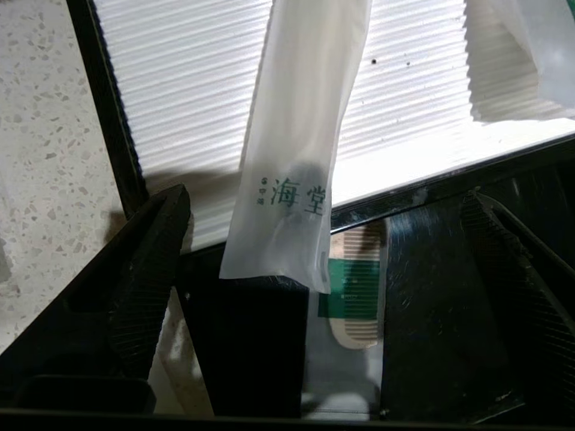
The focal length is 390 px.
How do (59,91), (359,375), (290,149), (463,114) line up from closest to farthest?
(290,149) < (463,114) < (359,375) < (59,91)

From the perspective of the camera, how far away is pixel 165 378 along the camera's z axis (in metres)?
0.20

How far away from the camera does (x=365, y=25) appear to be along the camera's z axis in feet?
0.49

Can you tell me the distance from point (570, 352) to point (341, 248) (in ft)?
0.41

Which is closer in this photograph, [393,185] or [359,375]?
[393,185]

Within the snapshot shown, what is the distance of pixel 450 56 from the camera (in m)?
0.15

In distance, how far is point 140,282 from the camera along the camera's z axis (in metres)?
0.09

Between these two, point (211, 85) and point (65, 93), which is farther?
point (65, 93)

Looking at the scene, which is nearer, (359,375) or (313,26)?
(313,26)

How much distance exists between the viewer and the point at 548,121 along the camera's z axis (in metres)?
0.15

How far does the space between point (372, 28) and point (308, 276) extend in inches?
3.95

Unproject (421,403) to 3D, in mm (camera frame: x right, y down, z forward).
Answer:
(66, 93, 189)

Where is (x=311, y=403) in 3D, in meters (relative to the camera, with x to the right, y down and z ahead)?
(0.012, 0.091, 0.186)

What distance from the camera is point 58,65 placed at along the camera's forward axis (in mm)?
217

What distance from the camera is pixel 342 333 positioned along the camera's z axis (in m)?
0.19

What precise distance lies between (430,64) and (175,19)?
101 millimetres

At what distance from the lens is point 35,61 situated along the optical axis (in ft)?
0.71

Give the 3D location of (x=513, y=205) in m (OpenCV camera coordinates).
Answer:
(0.118, -0.005, 0.200)

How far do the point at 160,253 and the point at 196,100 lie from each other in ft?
0.23

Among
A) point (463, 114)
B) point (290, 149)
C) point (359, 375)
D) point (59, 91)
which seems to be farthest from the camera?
point (59, 91)

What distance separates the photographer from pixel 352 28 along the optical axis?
0.15m

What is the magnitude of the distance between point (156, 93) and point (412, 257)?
0.456ft

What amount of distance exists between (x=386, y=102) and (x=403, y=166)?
0.03 meters
